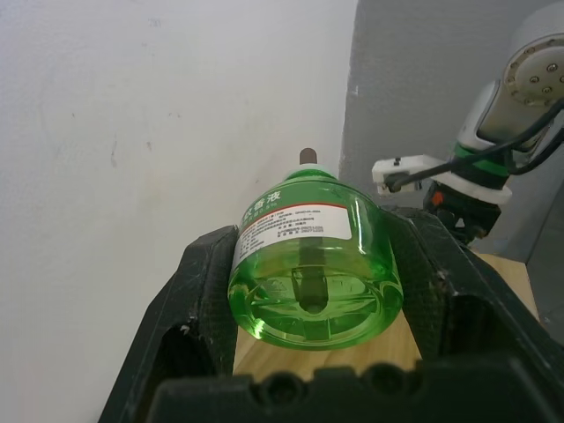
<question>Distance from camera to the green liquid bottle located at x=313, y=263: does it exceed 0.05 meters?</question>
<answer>Yes.</answer>
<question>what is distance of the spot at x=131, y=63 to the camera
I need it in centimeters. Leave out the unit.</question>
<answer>28.7</answer>
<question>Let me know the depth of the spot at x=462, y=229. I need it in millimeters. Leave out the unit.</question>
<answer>307</answer>
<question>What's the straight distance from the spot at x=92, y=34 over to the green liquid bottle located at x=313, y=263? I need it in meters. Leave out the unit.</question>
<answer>0.268</answer>
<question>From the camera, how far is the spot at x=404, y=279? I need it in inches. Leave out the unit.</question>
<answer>3.2</answer>
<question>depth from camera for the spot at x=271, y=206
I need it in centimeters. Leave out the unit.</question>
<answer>9.0</answer>
